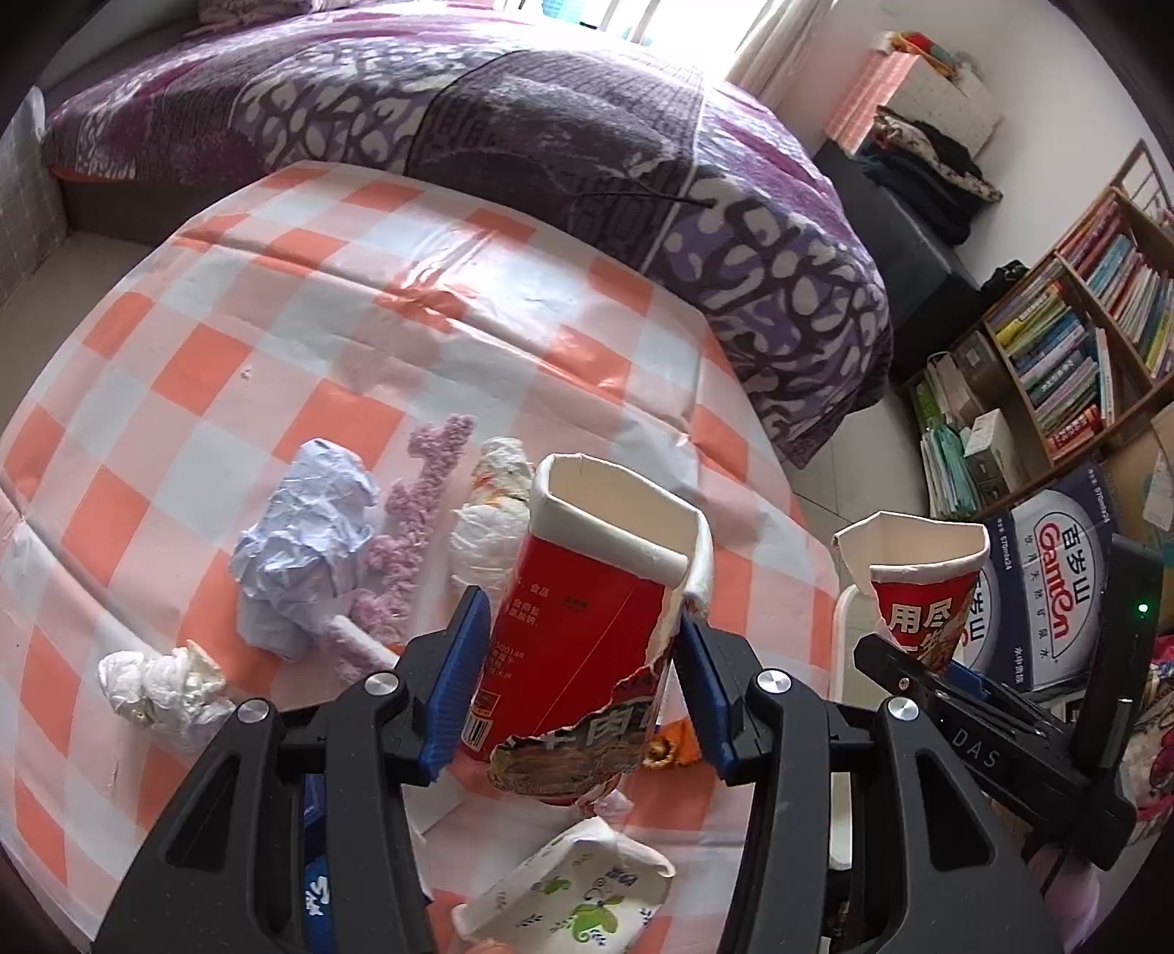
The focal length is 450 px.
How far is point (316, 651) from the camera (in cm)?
16.9
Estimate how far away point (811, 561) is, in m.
0.293
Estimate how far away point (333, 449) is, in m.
0.174
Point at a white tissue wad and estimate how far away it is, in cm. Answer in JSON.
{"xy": [295, 561], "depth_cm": 14.3}
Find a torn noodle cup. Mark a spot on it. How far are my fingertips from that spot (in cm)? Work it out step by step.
Where the fingertips would meet: at (577, 603), depth ≈ 13.1 cm
Torn noodle cup: at (617, 555), depth ≈ 9.8 cm
Ahead = object depth - fingertip depth = 9.8 - 13.1 = -3.3 cm
Right of the fingertips ≈ 0.9 cm
Down from the fingertips ≈ -2.0 cm
Straight-line distance = √(ahead² + right² + down²) = √((-3.3)² + 0.9² + (-2.0)²) = 4.0 cm
